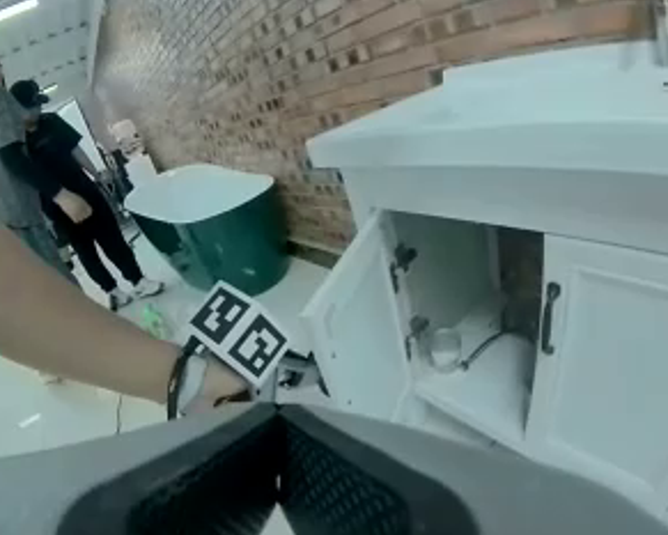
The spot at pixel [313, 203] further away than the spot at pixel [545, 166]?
Yes.

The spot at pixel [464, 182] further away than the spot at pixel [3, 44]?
No.

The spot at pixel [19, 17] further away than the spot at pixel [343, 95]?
Yes.

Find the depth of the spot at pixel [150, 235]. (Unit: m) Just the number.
1.90

